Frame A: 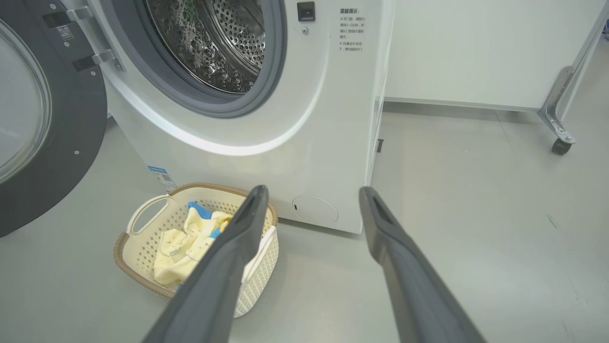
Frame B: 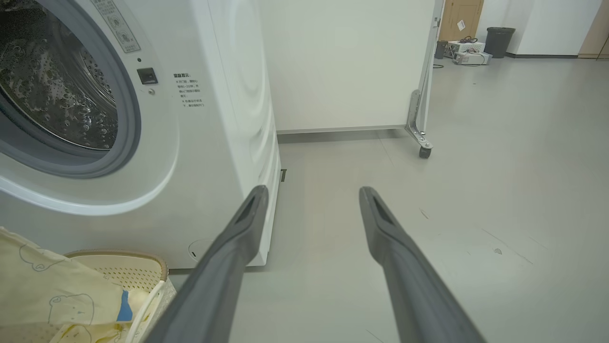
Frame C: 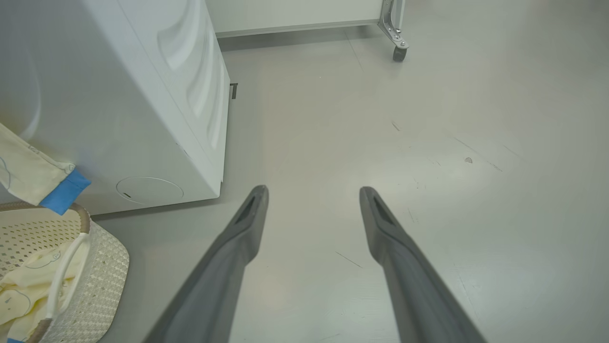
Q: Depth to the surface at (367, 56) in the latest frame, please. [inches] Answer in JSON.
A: {"value_in": 32.5}
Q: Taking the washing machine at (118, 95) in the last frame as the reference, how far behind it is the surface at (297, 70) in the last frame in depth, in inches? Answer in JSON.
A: {"value_in": 20.5}
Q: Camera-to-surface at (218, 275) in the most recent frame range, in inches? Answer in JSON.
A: {"value_in": 2.4}
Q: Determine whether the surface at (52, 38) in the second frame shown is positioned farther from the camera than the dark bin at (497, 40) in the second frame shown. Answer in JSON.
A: {"value": false}
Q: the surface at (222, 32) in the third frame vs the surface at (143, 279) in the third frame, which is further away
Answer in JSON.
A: {"value": "surface at (222, 32) in the third frame"}
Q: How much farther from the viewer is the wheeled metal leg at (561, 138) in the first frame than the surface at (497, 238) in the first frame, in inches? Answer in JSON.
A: {"value_in": 6.9}
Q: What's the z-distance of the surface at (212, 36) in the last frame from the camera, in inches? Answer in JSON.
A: {"value_in": 22.3}
